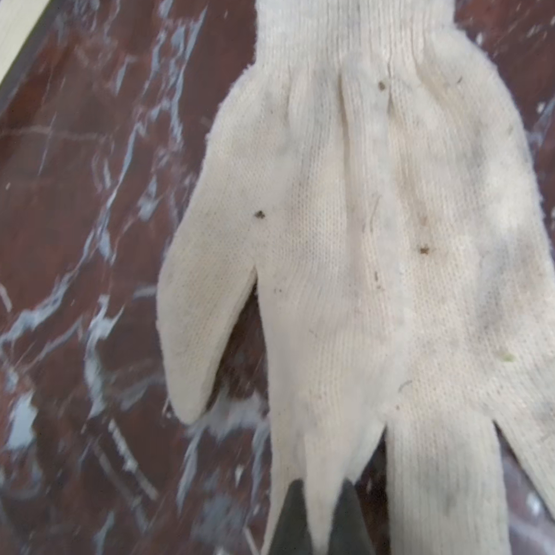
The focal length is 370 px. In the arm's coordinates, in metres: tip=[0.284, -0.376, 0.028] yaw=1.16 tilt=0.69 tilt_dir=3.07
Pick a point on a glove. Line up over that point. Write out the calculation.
Glove: at (397, 250)
Going straight down, the gripper lands at: (338, 479)
Gap right in the picture ≈ 0.019 m
Gap up in the picture ≈ 0.063 m
Picture right, in the arm's axes = (cos(yaw), sin(yaw)) = (cos(1.16), sin(1.16)) = (0.399, 0.917)
Picture up, in the arm's axes = (-sin(yaw), cos(yaw)) = (-0.917, 0.399)
Move = gap right × picture right + gap up × picture up = 0.019 × (0.399, 0.917) + 0.063 × (-0.917, 0.399) = (-0.050, 0.043) m
New position = tip + move = (0.284, -0.376) + (-0.050, 0.043) = (0.234, -0.333) m
Length of the move = √((-0.050)² + 0.043²) = 0.066 m
Lined up already (within 0.02 m)? 0.066 ≥ 0.02, so no
